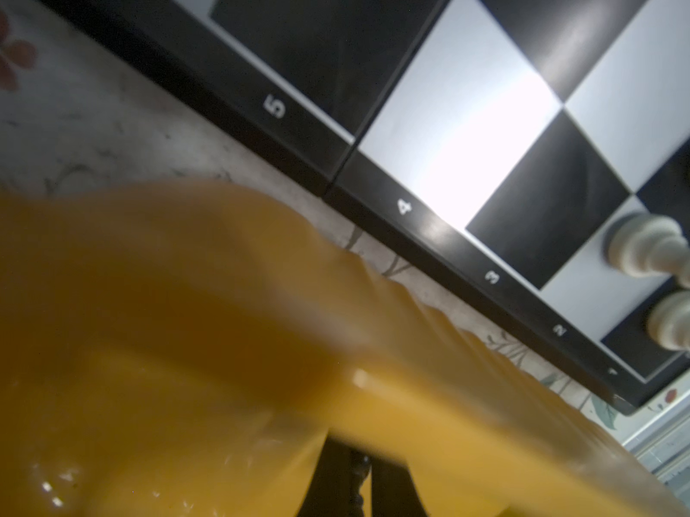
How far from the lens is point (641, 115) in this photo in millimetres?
63

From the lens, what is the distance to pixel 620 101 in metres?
0.061

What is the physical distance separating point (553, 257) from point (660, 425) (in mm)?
144

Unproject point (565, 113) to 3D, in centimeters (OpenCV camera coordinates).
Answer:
(4.9, -3.0, 6.2)

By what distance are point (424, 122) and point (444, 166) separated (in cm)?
1.0

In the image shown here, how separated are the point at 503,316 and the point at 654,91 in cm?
5.9

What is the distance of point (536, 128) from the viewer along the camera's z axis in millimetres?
62

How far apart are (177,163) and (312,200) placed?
34 millimetres

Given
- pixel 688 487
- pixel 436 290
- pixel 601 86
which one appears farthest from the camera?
pixel 688 487

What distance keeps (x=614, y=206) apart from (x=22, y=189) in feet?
0.486

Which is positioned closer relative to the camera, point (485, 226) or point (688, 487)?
point (485, 226)

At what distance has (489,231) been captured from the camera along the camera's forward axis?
71 mm

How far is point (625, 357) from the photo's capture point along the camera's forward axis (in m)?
0.092

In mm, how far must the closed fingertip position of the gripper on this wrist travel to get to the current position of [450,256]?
60

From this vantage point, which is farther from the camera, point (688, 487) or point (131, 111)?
point (688, 487)

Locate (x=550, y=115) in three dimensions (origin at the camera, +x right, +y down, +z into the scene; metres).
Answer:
(0.045, -0.029, 0.061)

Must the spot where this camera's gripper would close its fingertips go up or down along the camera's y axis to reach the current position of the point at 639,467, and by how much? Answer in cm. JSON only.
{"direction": "down", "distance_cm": 3.6}

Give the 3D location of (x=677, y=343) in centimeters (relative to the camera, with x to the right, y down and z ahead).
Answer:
(9.9, 2.4, 8.1)

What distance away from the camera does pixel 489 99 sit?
0.196ft

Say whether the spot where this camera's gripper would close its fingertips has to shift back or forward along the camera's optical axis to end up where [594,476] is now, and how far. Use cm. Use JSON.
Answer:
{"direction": "back", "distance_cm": 2.1}

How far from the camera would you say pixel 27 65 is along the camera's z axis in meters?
0.066

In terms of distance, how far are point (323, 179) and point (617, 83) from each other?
2.62 inches

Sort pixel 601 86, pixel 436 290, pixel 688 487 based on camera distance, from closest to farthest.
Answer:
pixel 601 86 → pixel 436 290 → pixel 688 487

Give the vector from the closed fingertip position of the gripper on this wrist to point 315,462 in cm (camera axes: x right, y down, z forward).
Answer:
(-1.5, 2.5, 2.3)

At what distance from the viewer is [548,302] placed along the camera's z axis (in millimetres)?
81

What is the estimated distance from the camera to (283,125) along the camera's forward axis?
5.9cm

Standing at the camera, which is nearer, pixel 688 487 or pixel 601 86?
pixel 601 86
